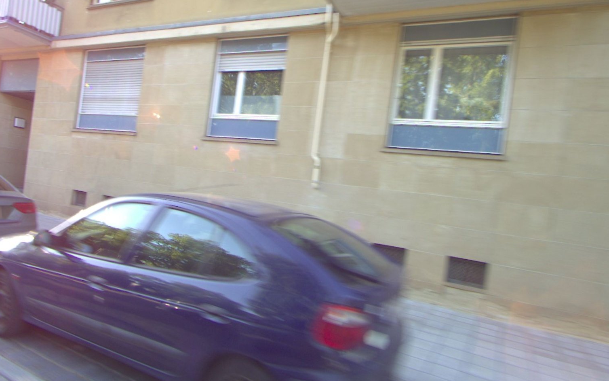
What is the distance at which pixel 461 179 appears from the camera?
649cm

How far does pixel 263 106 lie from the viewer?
834cm

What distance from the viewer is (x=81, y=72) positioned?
34.6ft

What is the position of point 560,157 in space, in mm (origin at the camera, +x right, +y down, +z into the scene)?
(3633, -446, 5985)

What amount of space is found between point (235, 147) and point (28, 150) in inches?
377

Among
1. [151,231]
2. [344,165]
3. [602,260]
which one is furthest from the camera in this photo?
[344,165]

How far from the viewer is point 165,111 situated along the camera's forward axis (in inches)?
358

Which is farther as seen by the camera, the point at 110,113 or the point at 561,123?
the point at 110,113

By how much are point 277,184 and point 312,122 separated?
4.32 ft

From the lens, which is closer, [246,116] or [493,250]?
[493,250]

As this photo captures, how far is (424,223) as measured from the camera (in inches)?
262

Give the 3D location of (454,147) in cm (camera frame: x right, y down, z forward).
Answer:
(241, -66, 667)

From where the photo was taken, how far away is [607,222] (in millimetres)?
5722

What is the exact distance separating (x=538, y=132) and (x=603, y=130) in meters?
0.74

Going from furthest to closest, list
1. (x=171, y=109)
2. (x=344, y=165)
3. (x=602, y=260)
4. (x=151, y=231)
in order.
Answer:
(x=171, y=109) → (x=344, y=165) → (x=602, y=260) → (x=151, y=231)

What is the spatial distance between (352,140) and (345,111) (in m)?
0.54

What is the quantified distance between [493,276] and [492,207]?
100 cm

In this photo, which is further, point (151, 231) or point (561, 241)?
point (561, 241)

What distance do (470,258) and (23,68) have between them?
43.2ft

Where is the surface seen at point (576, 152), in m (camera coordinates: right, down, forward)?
(3.80, -0.51, 5.92)

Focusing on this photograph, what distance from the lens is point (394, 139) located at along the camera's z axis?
707 centimetres

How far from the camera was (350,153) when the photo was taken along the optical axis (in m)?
7.23

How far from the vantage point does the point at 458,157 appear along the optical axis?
6.49m
